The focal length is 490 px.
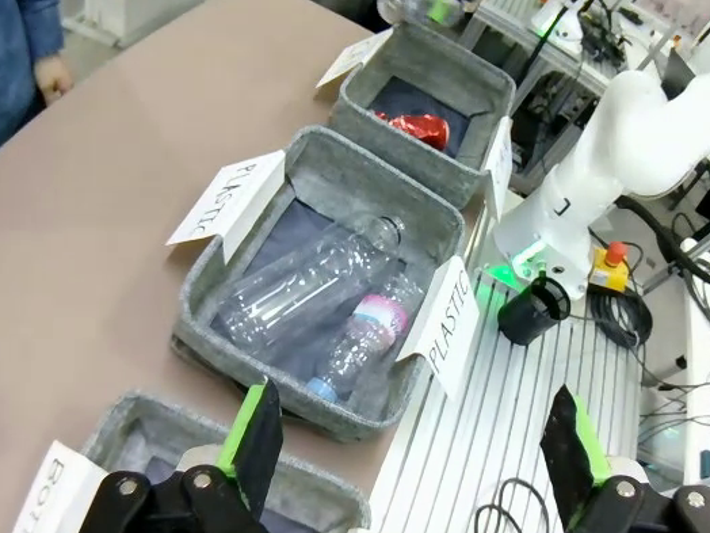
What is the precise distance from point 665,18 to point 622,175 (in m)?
1.988

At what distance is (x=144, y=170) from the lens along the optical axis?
561 millimetres

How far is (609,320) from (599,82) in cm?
108.6

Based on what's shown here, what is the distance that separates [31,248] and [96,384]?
175 mm

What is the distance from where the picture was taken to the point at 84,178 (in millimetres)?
528

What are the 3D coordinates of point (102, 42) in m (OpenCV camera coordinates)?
(-1.214, -1.069, 1.968)

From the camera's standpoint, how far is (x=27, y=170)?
0.505 m

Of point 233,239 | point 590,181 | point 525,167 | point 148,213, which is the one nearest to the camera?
point 233,239

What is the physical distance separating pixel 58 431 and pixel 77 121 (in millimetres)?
399

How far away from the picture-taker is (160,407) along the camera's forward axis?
35.7cm

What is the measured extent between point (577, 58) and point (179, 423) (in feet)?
5.680

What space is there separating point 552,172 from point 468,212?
0.201m

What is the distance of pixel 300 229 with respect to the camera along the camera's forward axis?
0.581 meters

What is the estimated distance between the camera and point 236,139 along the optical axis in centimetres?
63.3

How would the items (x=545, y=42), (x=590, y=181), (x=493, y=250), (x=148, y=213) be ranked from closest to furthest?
(x=148, y=213) < (x=590, y=181) < (x=493, y=250) < (x=545, y=42)

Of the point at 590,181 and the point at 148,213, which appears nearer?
the point at 148,213

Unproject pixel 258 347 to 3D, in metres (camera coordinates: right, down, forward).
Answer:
(-0.097, 0.081, 0.481)

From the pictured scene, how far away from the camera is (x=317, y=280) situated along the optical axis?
0.548 m

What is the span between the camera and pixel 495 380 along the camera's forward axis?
742mm

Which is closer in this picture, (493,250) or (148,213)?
(148,213)

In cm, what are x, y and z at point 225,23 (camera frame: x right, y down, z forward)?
(-22.6, -41.8, 76.0)

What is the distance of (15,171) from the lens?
1.632 feet

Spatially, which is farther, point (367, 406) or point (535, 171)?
point (535, 171)
